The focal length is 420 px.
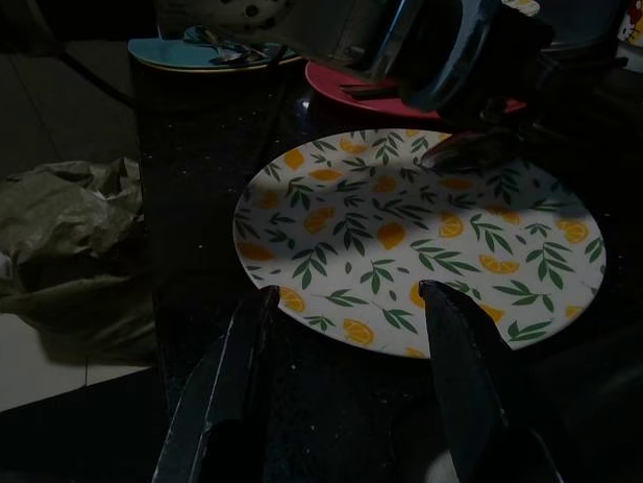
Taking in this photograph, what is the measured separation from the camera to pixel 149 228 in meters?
0.245

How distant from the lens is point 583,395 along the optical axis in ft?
0.552

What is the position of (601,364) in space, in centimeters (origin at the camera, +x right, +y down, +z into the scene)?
(11.9, 5.2, 17.9)

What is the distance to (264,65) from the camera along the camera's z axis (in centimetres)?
39.8

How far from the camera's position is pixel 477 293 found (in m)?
0.198

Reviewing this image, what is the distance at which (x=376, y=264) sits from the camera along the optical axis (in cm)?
21.6

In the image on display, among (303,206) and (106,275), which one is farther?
(106,275)

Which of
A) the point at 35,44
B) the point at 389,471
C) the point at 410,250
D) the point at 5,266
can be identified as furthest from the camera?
the point at 5,266

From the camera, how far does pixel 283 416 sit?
0.155 meters

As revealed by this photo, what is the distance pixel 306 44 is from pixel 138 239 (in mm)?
735

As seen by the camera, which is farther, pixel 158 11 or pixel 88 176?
pixel 88 176

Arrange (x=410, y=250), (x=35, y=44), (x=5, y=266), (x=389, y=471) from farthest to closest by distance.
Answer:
(x=5, y=266) > (x=410, y=250) > (x=35, y=44) > (x=389, y=471)

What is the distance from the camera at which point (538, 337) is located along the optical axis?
17.4cm

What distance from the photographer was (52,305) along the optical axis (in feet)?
2.698

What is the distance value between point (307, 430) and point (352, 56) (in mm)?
164

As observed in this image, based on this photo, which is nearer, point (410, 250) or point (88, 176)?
point (410, 250)

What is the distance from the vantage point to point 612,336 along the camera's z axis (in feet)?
0.621

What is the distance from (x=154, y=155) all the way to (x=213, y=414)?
10.86 inches

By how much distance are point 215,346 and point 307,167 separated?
212 mm

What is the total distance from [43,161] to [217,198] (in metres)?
0.873

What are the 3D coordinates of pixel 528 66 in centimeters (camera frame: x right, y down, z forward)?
(10.3, -8.7, 20.7)

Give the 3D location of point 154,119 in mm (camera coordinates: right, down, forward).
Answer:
(-140, -102, 348)

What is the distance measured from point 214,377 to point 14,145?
107.6 cm
